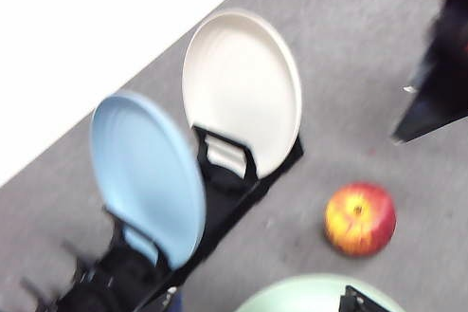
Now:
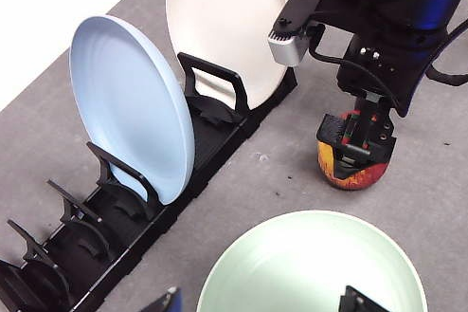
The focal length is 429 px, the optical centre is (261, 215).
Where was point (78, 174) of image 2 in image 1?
[91, 234]
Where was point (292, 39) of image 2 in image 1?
moved
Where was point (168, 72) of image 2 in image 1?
[181, 145]
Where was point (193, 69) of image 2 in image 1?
[206, 140]
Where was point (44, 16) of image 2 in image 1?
[68, 85]
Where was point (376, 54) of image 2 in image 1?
moved
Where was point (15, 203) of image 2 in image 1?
[27, 261]
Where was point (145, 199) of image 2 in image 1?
[154, 262]
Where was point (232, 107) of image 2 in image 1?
[241, 176]
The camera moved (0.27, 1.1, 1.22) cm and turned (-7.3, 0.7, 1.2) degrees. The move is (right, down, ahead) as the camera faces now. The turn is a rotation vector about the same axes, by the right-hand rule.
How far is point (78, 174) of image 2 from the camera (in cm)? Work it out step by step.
Same point in image 1: (91, 234)
Lens distortion: small
Corrected for the turn = (91, 234) rotated by (7.3, -0.7, -1.2) degrees = (84, 183)
Parallax in y = 183 - 174 = 9 px, too small to triangulate
Depth ≈ 59.2 cm
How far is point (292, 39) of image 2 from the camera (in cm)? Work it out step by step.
Same point in image 1: it moved, so can't triangulate
Depth ≈ 32.5 cm
